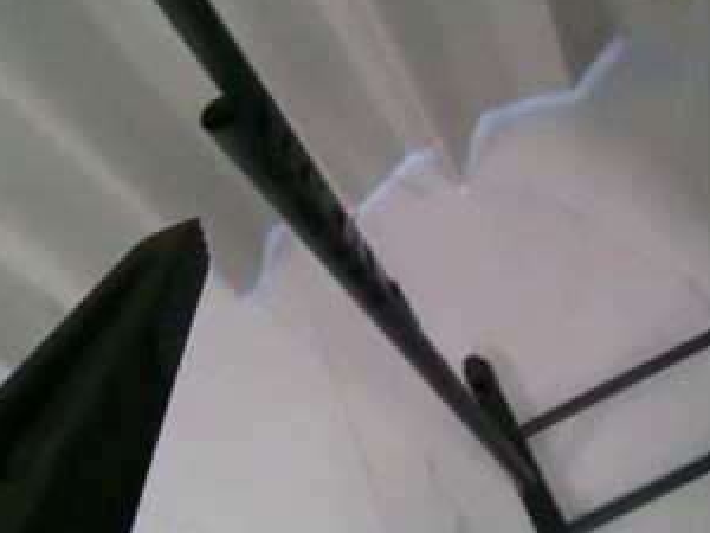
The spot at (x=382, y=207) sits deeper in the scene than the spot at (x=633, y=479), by 0.39 m.
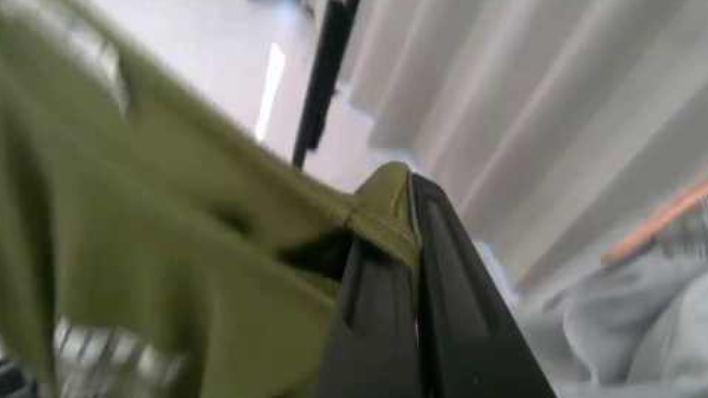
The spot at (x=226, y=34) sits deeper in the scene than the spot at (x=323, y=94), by 1.00 m.
